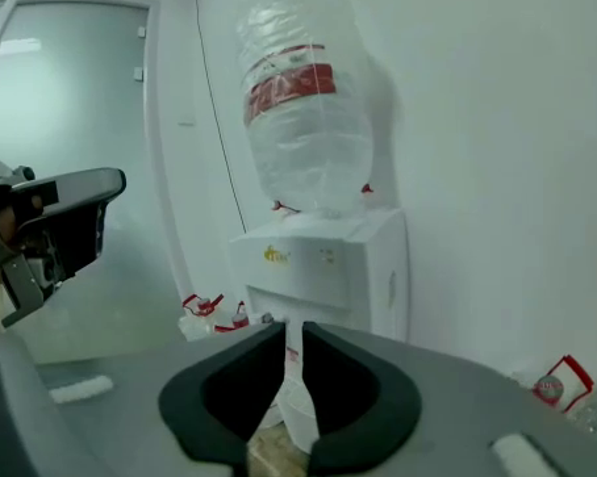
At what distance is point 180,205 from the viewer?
90.6 cm

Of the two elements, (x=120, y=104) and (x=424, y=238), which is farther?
(x=120, y=104)

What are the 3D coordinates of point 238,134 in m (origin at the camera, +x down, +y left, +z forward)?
(-0.430, 0.248, 0.737)

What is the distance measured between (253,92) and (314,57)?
131mm

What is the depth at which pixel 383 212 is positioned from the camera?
0.415 meters

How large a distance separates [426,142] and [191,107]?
3.798ft

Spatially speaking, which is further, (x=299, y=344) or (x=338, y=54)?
(x=299, y=344)

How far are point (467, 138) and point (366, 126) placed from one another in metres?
0.238

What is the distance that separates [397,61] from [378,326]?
57.0 cm

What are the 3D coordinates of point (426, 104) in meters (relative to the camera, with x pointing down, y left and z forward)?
(-0.295, -0.293, 0.346)

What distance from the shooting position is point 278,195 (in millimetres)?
374

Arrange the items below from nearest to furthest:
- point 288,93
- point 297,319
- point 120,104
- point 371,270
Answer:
1. point 371,270
2. point 288,93
3. point 297,319
4. point 120,104

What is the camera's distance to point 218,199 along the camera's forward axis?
947mm

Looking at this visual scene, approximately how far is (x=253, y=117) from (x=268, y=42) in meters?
0.148

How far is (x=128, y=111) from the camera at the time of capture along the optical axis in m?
0.691

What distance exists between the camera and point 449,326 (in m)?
0.429

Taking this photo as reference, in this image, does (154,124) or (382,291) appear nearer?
(382,291)

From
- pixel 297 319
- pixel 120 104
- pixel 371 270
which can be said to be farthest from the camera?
pixel 120 104

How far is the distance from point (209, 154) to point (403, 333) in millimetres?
1087

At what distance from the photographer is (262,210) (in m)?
0.765

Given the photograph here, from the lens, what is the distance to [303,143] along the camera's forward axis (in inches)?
11.82

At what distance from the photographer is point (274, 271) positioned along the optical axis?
34.3 cm

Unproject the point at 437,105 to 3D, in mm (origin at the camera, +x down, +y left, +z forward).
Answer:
(-287, -312, 334)
